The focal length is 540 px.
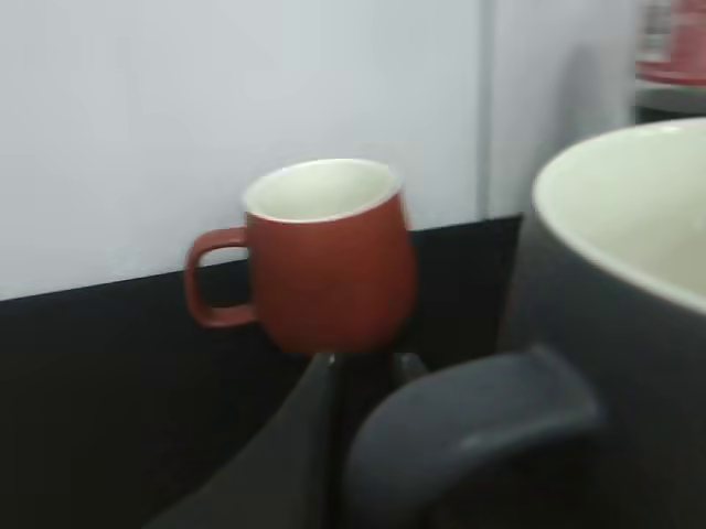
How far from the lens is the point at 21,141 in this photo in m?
0.323

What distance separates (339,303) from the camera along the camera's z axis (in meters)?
0.252

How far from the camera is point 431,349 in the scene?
269 millimetres

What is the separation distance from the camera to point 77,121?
322 mm

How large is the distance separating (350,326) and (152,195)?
0.172 m

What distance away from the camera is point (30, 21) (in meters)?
0.296

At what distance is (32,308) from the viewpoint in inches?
13.68

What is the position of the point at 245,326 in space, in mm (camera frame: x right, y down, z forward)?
(-60, 45, 302)

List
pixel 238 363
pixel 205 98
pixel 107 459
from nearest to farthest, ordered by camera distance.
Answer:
pixel 107 459, pixel 238 363, pixel 205 98

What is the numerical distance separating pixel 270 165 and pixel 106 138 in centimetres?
9.8

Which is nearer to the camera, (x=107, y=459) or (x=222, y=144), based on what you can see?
(x=107, y=459)

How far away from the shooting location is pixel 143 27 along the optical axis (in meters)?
0.304

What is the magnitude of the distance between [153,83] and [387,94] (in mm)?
139

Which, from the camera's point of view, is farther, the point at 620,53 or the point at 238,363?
the point at 620,53

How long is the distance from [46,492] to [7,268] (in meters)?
0.187

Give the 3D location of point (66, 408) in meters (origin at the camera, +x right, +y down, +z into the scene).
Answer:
(-0.138, 0.078, 0.264)

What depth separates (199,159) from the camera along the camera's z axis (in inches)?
13.48

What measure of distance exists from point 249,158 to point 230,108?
1.29 inches

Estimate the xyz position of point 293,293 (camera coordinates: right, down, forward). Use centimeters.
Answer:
(-2.8, 2.2, 25.3)

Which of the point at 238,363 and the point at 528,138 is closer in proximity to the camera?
the point at 238,363

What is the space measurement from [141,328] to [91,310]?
1.90 inches

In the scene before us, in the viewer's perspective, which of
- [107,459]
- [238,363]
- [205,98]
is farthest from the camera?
[205,98]

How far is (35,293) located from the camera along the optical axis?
36.4cm
